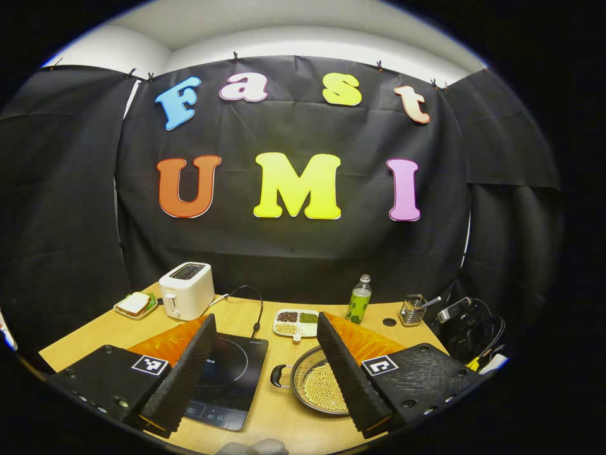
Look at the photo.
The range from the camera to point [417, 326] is 53.8cm.
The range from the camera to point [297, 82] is 68.6cm.
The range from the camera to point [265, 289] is 79.5cm.
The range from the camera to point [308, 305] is 70.1cm.
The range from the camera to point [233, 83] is 66.0cm.
